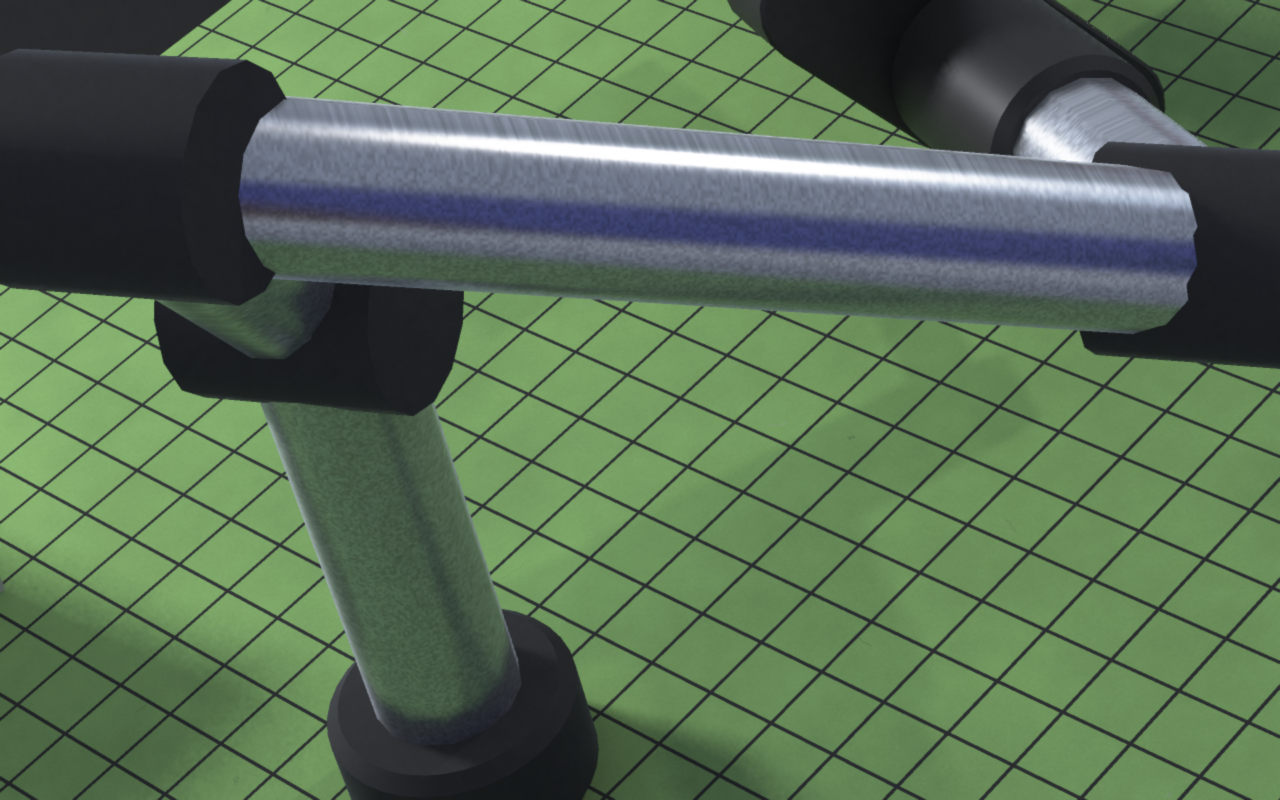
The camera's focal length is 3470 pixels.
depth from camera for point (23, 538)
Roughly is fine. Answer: It's about 105 cm away.
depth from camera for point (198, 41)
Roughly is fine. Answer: It's about 124 cm away.
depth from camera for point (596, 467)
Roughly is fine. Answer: It's about 102 cm away.
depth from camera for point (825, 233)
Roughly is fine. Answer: It's about 78 cm away.
